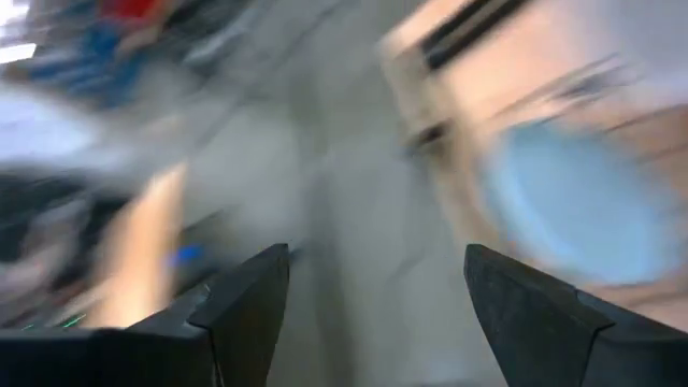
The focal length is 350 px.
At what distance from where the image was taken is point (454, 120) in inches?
22.41

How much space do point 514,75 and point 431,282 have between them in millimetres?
1041

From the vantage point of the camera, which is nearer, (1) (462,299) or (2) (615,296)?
(2) (615,296)

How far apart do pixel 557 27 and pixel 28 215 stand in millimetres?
2696

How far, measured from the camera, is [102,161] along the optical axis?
358.1 cm

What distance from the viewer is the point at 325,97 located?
2300 millimetres

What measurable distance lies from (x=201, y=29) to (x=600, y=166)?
351.8 cm

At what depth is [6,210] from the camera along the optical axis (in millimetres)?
2001

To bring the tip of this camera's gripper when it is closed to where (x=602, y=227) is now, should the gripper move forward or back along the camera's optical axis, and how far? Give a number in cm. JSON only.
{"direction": "forward", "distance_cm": 21.3}

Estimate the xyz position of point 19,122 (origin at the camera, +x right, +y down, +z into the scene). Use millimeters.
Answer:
(-3188, -731, 3361)

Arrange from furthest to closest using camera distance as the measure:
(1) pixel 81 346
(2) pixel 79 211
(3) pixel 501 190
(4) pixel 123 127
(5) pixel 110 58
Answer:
(4) pixel 123 127 → (5) pixel 110 58 → (2) pixel 79 211 → (3) pixel 501 190 → (1) pixel 81 346

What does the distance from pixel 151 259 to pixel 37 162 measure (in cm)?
297.4

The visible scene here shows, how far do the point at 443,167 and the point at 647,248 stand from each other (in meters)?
0.282

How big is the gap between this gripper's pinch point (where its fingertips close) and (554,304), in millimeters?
52

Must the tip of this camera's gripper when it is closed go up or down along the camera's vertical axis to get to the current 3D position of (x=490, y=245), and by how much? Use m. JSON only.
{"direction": "down", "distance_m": 0.046}

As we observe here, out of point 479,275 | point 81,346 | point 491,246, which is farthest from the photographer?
point 491,246

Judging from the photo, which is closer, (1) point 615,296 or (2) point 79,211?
(1) point 615,296

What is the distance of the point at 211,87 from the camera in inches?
145.74

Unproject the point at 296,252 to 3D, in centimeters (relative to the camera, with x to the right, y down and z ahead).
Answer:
(-29.6, 32.1, 203.3)

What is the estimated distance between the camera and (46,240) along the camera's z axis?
204.9 centimetres

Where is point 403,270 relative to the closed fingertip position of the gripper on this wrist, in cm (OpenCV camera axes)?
(23.7, 30.0, 140.7)

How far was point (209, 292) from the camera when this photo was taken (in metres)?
0.070

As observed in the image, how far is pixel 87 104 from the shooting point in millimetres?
3607

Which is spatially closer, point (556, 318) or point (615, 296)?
point (556, 318)

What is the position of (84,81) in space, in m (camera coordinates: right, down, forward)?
(-2.603, -1.148, 3.414)

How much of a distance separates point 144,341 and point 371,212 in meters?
1.705

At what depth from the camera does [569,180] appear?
351mm
